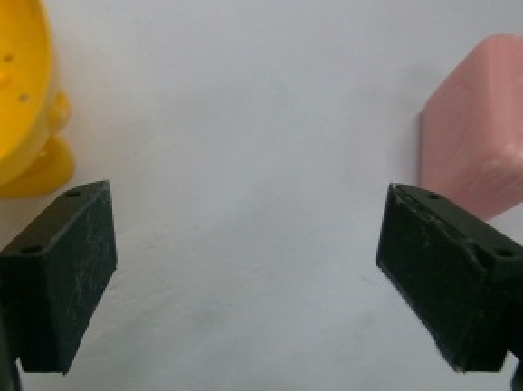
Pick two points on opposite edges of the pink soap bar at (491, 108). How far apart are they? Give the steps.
True size ≈ 8.0 cm
Opposite edges: (491, 37), (491, 216)
Size in the image = 216 − 37 = 179 px
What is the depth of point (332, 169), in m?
0.194
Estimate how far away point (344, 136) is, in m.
0.203
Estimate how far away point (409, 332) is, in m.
0.163
